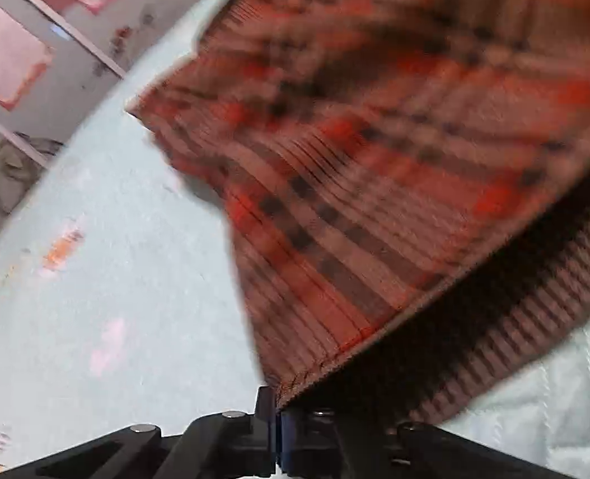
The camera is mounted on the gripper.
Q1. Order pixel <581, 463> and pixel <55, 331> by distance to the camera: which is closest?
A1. pixel <581, 463>

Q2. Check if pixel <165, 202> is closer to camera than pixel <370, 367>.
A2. nope

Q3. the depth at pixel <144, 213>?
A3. 15.3 in

